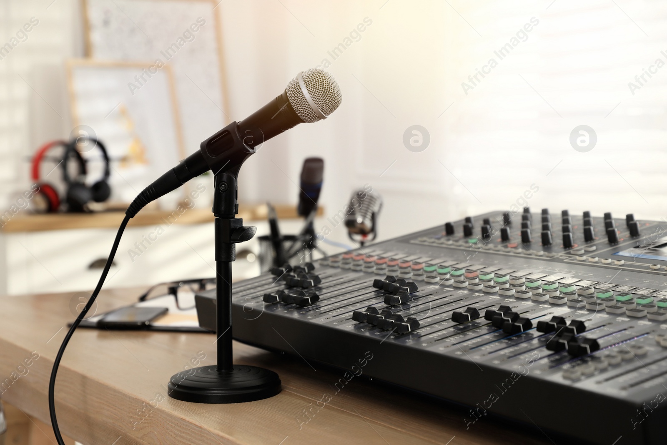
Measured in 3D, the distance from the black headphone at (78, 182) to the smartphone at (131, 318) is 1.30 m.
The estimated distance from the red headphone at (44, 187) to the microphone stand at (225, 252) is 1.61 m.
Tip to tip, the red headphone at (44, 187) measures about 0.18 m.
